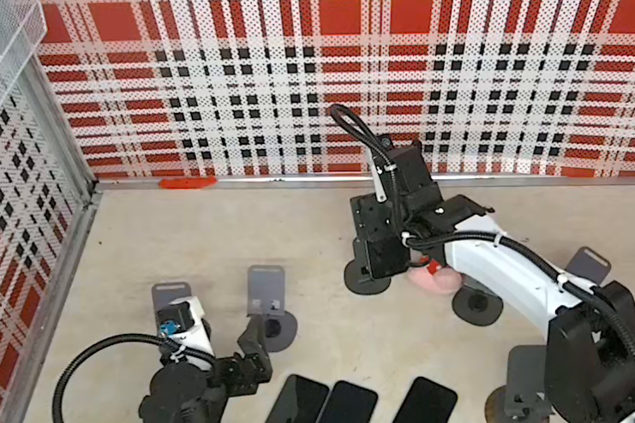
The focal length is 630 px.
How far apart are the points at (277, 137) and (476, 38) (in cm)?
41.8
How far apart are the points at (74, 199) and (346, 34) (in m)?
0.643
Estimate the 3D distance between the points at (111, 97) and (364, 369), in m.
0.659
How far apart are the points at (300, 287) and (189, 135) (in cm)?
38.2
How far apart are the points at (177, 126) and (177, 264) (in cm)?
27.0
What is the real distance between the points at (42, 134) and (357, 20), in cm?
59.9
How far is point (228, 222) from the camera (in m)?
1.199
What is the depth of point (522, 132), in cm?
122.4
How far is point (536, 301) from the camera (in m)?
0.630
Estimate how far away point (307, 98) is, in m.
1.145
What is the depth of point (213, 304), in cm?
105.9
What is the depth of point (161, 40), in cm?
104.1
